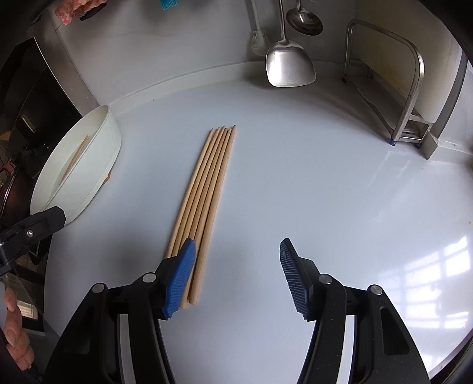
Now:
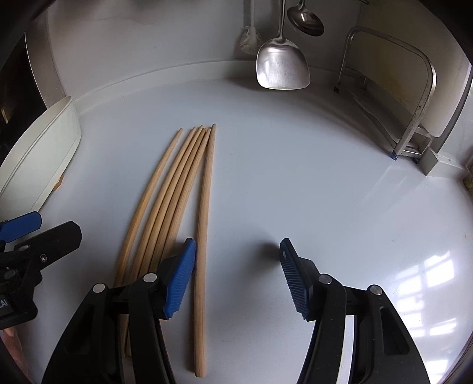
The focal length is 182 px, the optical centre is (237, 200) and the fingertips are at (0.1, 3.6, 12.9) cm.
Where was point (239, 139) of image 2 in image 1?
[254, 136]
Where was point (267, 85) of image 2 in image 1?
[277, 84]
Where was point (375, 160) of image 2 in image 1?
[375, 149]
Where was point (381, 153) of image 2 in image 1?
[381, 141]
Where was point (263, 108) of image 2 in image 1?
[274, 106]
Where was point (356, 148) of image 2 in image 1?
[356, 137]
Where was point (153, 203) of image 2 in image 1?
[187, 202]
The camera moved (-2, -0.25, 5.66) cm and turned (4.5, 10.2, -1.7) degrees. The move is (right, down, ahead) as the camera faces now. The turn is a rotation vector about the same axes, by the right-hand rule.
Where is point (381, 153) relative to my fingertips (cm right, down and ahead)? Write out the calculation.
In image 1: (381, 141)
Lens distortion: large, but it has little effect on this depth
Corrected for the turn = (381, 141) rotated by (-4.5, -10.2, 1.7) degrees = (333, 165)
Parallax in x = 333 - 381 = -48 px
Pixels from centre = 333 - 237 = 96 px
Depth = (focal length · move right - pixels from centre · move ahead) / parallax = (182 · (-2) - 96 · 5.66) / (-48) = (-364 - 543.36) / (-48) = -907.36 / (-48) = 18.9 cm
Right of the camera ≈ 20.2 cm
Down from the camera ≈ -6.6 cm
From the fingertips = (right, down, depth) - fingertips = (20.2, -6.6, 18.9) - (0.1, 3.6, 12.9) = (20.1, -10.2, 6.0) cm
Would closing now pinch that exact spot? no
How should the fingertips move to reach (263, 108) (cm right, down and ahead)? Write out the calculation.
In image 1: (274, 106)
Lens distortion: too large to triangulate
Estimated depth ≈ 23.3 cm
Right of the camera ≈ 3.7 cm
Down from the camera ≈ -13.1 cm
From the fingertips = (right, down, depth) - fingertips = (3.7, -13.1, 23.3) - (0.1, 3.6, 12.9) = (3.6, -16.7, 10.4) cm
Would closing now pinch that exact spot? no
